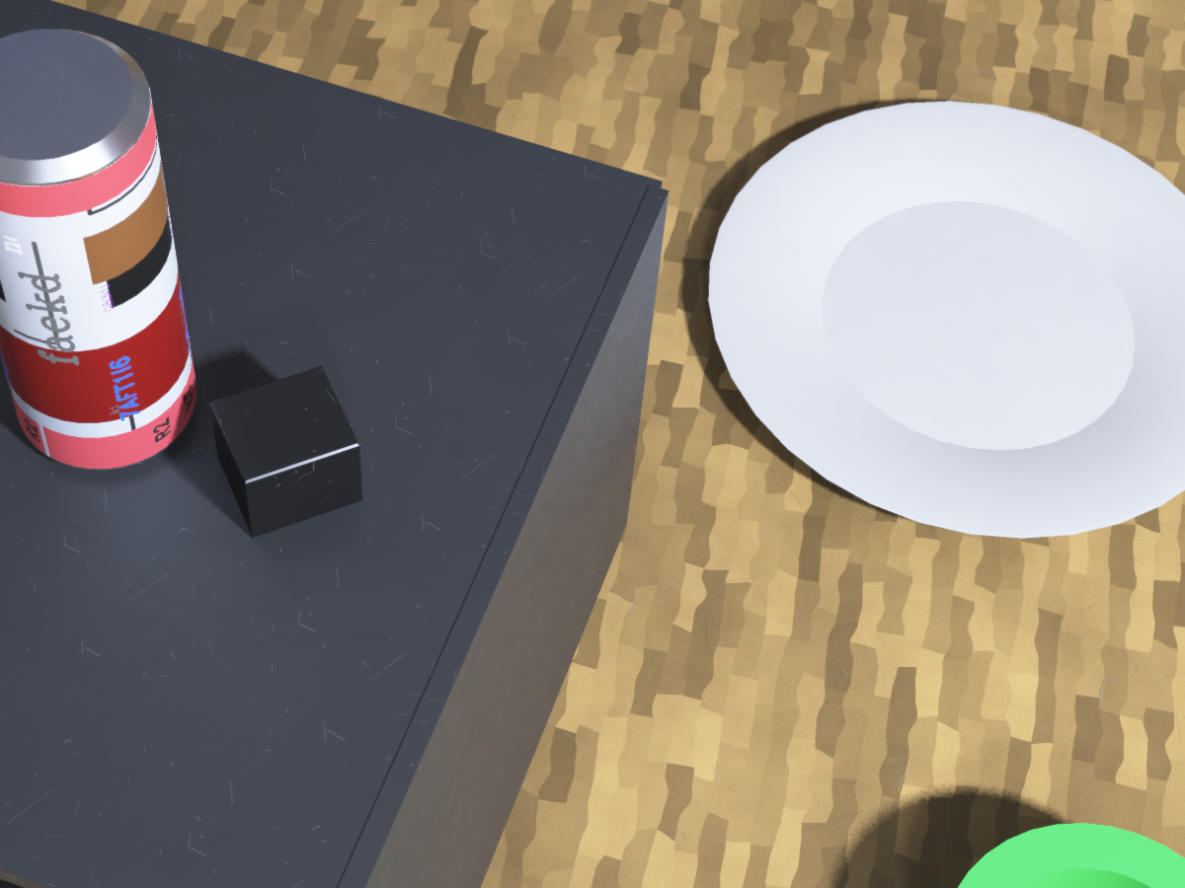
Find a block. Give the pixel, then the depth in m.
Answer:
[287,451], 0.618 m

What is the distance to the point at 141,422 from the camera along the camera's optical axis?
629mm

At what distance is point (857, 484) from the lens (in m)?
0.886

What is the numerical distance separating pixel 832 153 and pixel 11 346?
1.583ft

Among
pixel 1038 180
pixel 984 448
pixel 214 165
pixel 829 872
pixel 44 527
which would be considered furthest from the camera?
pixel 1038 180

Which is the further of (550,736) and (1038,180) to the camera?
(1038,180)

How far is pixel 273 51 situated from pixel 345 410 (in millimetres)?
408

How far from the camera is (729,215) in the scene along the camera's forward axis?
3.161 feet

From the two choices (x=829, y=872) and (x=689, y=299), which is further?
(x=689, y=299)

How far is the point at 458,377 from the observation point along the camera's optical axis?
0.673m

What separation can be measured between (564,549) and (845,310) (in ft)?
0.856

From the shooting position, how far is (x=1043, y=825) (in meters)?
0.822

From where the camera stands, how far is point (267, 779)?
0.593 meters

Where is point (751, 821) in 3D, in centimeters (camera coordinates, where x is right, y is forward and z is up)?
(5.9, 81.6, -14.0)

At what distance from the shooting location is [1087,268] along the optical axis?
0.972 m

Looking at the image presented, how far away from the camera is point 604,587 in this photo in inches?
34.26

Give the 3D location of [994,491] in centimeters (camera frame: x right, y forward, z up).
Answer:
(16.3, 89.2, -1.9)

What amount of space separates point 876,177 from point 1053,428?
147 millimetres
